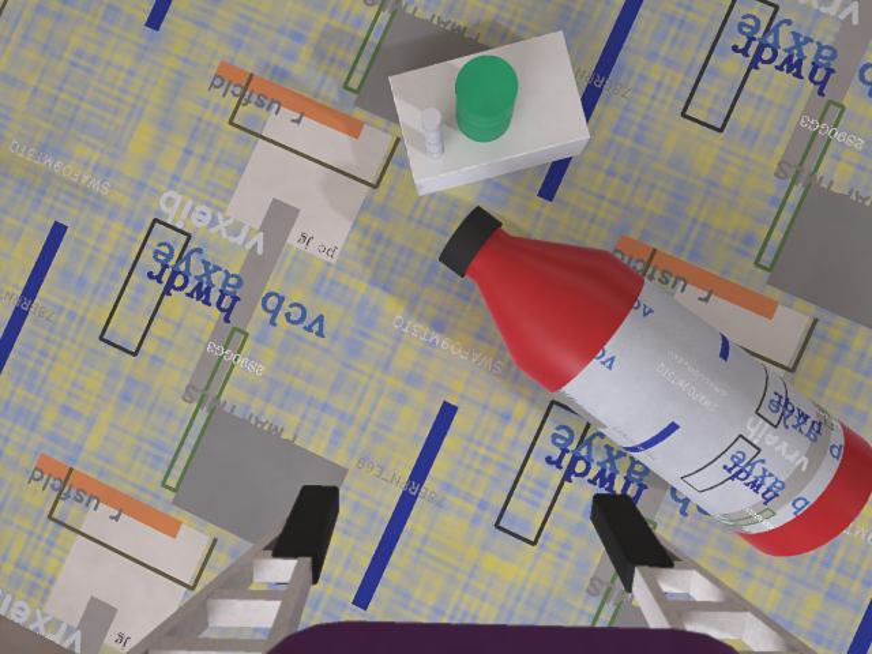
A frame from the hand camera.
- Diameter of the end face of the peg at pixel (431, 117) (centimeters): 0.8 centimetres
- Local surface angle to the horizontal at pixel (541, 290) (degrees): 28 deg
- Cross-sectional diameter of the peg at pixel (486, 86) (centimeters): 2.6 centimetres
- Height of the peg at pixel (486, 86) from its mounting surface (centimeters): 2.8 centimetres
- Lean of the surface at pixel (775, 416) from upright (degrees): 69 deg
